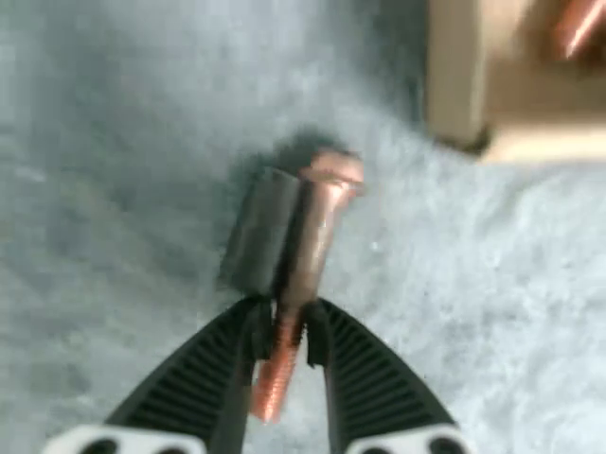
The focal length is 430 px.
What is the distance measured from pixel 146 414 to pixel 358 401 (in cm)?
4.1

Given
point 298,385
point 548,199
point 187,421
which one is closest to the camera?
point 187,421

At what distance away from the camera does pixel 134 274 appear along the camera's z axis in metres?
0.142

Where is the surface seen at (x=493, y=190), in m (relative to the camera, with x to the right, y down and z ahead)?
(0.051, -0.011, 0.122)

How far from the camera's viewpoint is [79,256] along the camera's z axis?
0.142 m

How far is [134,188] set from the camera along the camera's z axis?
13.4 cm

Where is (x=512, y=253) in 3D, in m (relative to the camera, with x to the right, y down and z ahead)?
(0.058, 0.008, 0.126)

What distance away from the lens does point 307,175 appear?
115mm

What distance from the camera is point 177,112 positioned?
0.126 meters

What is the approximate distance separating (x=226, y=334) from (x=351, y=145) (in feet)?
0.204

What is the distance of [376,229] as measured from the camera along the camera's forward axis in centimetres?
12.9

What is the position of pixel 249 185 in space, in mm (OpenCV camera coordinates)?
(-20, -13, 129)

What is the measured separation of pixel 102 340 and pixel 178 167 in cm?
6.9

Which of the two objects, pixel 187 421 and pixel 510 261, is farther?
pixel 510 261

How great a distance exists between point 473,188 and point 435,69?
3.7cm

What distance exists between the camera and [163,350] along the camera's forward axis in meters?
0.148

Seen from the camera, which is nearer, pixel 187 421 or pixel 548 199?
pixel 187 421

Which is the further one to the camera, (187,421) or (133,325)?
(133,325)

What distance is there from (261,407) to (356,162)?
2.98 inches

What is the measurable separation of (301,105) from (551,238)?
82 millimetres

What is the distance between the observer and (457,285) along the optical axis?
13.0 centimetres

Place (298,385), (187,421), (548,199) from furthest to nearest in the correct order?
(298,385) > (548,199) > (187,421)

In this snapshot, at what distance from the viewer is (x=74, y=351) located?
0.152 meters
